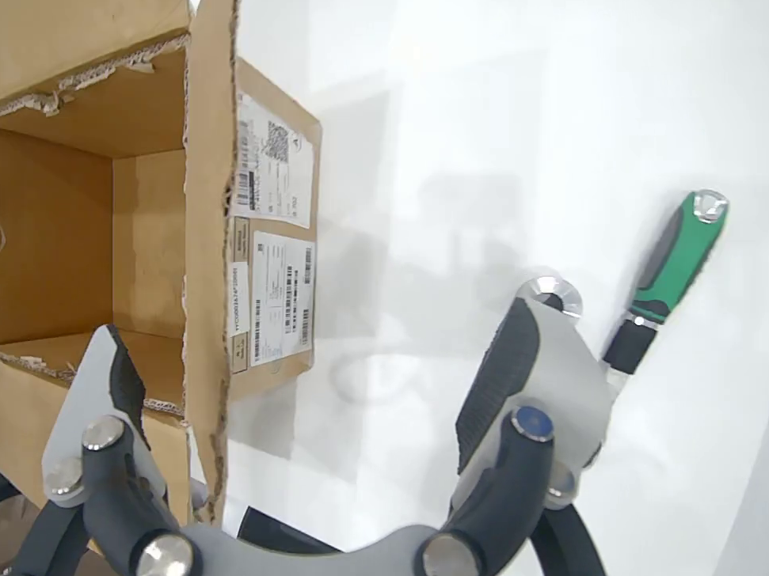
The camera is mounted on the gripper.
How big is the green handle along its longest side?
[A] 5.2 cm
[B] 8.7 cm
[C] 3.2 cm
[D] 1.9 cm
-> B
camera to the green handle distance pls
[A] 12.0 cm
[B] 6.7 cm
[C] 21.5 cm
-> C
